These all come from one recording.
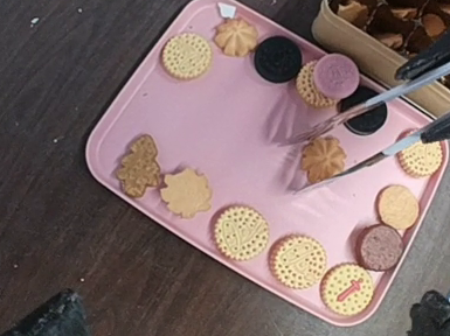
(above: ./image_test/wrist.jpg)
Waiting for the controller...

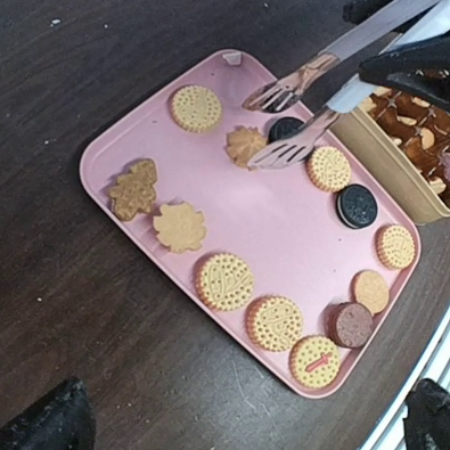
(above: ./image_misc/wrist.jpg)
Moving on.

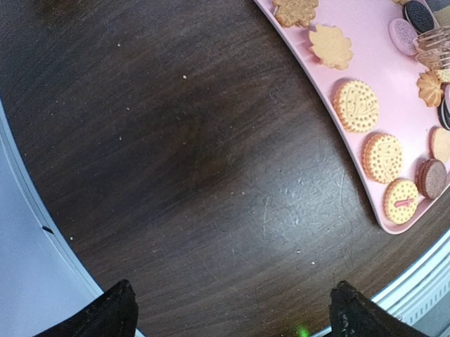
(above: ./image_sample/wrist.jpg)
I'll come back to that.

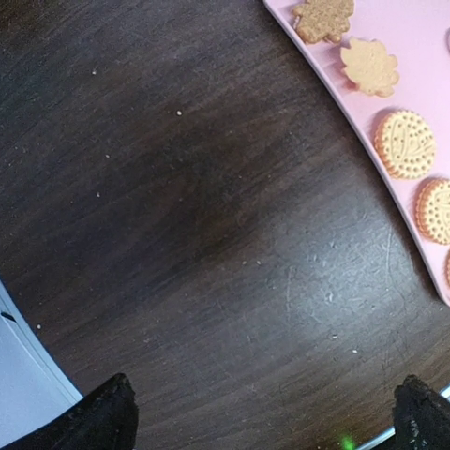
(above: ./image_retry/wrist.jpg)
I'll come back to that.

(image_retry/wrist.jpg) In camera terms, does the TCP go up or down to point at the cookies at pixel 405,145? up
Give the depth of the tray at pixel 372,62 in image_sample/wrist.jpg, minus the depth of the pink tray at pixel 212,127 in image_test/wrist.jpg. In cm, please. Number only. -17.5
